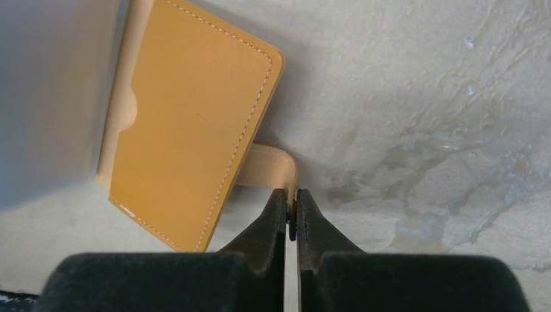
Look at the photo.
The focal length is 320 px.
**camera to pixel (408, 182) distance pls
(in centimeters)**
15.1 centimeters

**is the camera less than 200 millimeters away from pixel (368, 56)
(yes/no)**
yes

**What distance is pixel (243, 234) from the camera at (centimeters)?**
9.3 centimeters

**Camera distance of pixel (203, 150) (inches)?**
5.6 inches

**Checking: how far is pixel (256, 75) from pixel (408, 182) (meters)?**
0.087 meters

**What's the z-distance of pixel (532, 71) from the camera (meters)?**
0.124 meters

